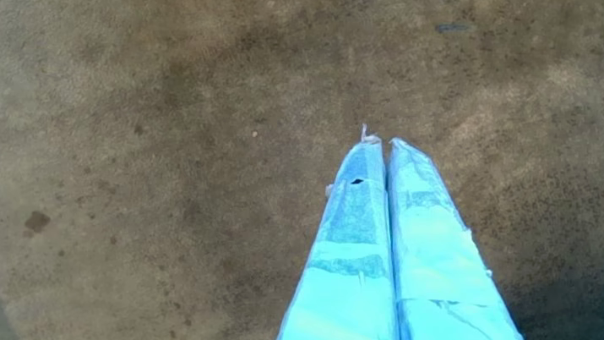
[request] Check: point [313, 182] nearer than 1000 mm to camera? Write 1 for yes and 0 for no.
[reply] 1
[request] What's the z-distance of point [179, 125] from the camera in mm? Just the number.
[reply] 517
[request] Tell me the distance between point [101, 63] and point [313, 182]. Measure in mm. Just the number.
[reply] 223
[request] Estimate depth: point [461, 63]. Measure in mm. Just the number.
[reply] 492
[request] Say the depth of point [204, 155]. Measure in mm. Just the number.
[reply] 520
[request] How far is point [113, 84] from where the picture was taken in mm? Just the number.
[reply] 515
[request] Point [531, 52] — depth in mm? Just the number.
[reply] 486
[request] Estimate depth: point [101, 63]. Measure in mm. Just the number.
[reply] 513
